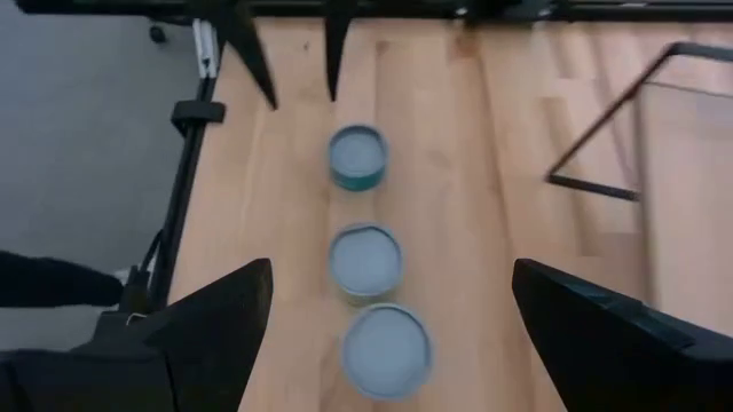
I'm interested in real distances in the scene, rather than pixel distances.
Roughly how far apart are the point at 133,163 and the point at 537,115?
1370mm

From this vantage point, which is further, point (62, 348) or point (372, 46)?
point (62, 348)

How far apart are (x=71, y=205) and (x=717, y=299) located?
63.02 inches

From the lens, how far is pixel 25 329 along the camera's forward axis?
108.6 cm

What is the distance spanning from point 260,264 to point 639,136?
27.9 cm

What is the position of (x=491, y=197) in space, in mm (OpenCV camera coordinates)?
(137, -11, 395)

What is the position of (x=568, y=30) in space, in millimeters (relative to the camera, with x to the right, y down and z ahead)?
(276, -240, 497)

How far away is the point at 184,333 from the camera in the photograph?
6.4 cm

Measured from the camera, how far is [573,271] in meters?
0.362

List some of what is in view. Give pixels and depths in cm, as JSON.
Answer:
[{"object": "can", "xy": [386, 349], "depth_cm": 26.0}]

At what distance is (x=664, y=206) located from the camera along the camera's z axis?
0.231 m

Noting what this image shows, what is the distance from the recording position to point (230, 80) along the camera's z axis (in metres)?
0.461

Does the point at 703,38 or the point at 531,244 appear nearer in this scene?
the point at 531,244

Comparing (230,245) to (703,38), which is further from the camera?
(703,38)

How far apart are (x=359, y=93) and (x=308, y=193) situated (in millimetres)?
146

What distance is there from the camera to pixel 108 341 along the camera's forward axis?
2.41 inches

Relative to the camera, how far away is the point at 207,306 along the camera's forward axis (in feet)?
0.241

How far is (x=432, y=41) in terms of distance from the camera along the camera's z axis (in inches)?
19.22
